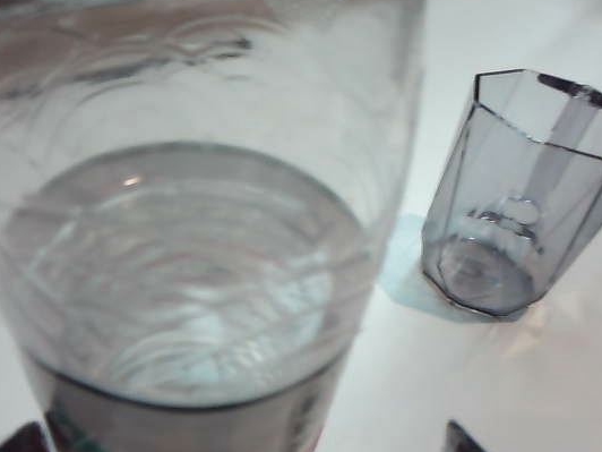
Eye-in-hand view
Depth reading at the spot at [361, 329]? No need to be exact.
Roughly 25cm.

Answer this for the image: the spot at [318, 436] closer to the camera than the spot at [384, 5]?
Yes.

Give me the depth of the spot at [321, 236]. No need to be exact.
Roughly 29cm.

